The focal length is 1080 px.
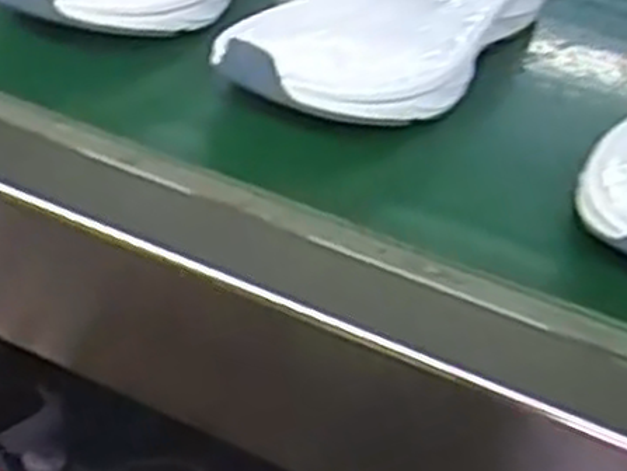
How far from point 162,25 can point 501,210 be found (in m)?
0.175

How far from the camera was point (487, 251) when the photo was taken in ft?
1.356

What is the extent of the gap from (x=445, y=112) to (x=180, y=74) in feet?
0.398

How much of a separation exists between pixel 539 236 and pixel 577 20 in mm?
190

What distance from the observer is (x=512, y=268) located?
40.9cm

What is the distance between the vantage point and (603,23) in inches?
22.53

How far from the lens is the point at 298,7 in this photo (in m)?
0.495

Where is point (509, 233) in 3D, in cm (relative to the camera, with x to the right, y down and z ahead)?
(7.6, -0.1, 42.3)

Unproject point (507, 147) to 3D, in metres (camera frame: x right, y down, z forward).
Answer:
(0.083, -0.038, 0.465)

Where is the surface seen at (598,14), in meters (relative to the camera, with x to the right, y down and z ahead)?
(0.151, -0.118, 0.578)

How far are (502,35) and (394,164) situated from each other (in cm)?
11.5

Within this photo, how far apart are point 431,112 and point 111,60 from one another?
0.506 feet

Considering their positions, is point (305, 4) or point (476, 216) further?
point (305, 4)

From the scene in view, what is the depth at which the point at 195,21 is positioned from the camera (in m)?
0.496

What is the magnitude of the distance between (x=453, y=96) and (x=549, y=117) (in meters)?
0.045

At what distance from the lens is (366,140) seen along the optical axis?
460 mm

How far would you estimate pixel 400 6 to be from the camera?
521 mm

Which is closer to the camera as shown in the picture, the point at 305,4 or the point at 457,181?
the point at 457,181

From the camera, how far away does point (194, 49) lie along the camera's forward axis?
498mm

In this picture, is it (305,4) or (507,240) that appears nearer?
(507,240)

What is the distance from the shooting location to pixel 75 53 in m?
0.502
